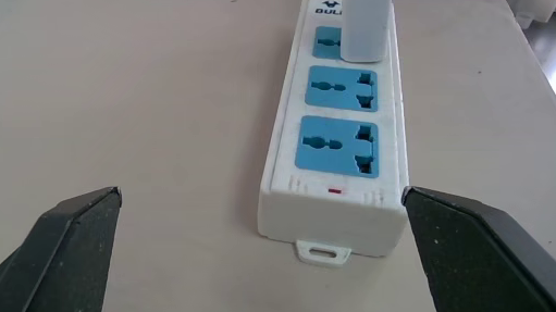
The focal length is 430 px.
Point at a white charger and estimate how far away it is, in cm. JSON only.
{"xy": [367, 3], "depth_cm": 19.2}
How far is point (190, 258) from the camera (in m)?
0.184
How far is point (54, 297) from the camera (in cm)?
6.5
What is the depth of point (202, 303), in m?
0.169
